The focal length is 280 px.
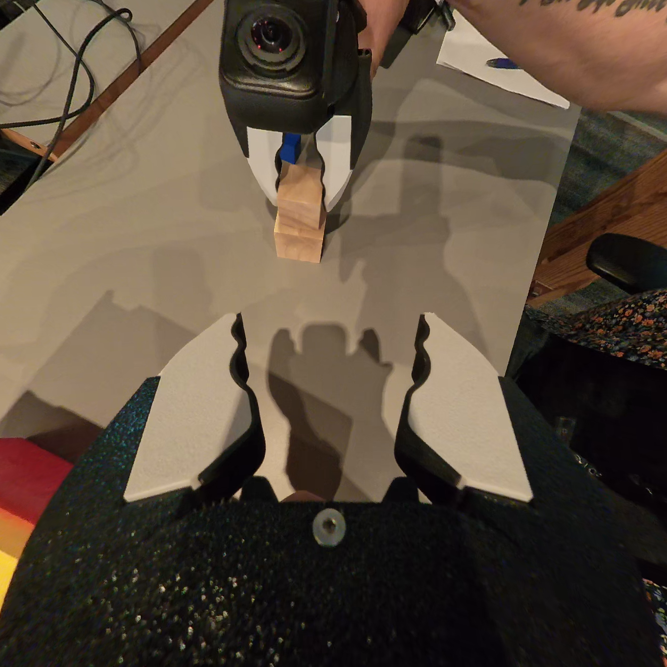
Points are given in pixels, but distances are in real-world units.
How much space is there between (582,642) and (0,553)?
227 mm

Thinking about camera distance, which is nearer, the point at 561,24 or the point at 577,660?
the point at 577,660

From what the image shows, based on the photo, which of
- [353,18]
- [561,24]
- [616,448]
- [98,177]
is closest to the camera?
[353,18]

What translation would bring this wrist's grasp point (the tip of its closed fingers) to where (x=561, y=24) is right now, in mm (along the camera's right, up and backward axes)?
(160, 206, -52)

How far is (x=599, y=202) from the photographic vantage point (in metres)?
0.835

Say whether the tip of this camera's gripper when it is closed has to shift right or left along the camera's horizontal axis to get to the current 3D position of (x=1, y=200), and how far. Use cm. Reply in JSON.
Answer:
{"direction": "left", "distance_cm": 38.8}

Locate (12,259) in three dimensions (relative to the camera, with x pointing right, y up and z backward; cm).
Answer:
(-33.7, 7.7, -29.4)

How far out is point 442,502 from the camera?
0.066 meters

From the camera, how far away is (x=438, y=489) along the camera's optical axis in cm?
6.7

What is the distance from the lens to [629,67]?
0.209 metres

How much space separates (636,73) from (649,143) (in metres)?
2.340

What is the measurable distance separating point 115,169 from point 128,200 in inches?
1.87

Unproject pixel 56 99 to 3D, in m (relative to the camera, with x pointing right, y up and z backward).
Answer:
(-0.343, 0.290, -0.346)

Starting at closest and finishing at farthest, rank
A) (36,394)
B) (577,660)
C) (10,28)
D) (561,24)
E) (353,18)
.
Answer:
(577,660) → (353,18) → (561,24) → (36,394) → (10,28)

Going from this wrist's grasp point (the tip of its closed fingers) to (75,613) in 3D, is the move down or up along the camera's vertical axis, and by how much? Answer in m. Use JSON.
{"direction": "down", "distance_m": 0.052}

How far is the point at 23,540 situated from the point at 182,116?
0.446 meters

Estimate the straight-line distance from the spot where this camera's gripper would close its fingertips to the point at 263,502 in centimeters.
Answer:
9.9

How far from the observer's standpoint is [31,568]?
0.047m

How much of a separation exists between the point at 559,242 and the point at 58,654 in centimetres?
125.5

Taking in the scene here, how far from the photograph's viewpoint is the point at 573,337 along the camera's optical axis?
0.398 metres

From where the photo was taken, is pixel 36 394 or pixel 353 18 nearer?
pixel 353 18

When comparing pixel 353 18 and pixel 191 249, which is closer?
pixel 353 18

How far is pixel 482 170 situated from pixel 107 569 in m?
0.508

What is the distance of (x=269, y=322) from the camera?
31.0 centimetres

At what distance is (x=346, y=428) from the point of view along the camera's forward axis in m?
0.292

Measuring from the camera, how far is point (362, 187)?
368 mm

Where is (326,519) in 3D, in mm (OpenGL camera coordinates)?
(-1, -34, -51)
